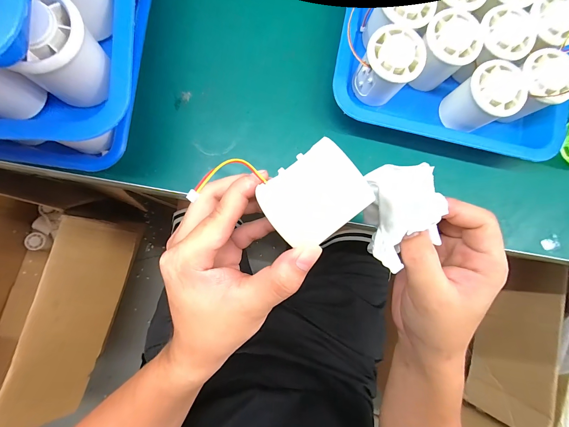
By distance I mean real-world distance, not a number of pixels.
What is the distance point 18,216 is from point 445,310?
1125 mm

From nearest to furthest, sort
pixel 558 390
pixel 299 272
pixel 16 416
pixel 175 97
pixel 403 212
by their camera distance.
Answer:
pixel 299 272, pixel 403 212, pixel 175 97, pixel 16 416, pixel 558 390

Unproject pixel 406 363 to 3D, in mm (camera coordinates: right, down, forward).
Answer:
(107, 132, 229)

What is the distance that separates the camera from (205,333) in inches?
6.35

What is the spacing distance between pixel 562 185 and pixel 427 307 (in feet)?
0.94

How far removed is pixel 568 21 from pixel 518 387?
31.30 inches

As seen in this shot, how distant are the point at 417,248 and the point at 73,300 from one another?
72.6 centimetres

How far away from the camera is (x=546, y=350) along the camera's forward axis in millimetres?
628

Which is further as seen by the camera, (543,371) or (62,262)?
(543,371)

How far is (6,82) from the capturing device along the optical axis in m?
0.18

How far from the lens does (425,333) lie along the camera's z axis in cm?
18.8

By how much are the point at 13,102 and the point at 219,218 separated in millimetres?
177

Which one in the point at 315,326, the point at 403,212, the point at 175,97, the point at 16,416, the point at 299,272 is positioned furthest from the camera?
the point at 16,416

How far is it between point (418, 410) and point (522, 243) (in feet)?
0.74

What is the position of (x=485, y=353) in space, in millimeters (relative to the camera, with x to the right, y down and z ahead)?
(554, 388, 717)

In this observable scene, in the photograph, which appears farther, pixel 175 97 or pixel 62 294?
pixel 62 294

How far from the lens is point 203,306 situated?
0.16 meters

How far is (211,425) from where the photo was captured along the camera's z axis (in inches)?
10.98

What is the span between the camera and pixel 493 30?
26.1cm

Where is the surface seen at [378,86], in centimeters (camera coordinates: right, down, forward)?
(9.5, -12.9, 26.4)

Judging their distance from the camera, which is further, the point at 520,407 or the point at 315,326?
the point at 520,407

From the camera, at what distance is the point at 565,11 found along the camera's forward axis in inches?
10.15

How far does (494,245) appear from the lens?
17.4cm
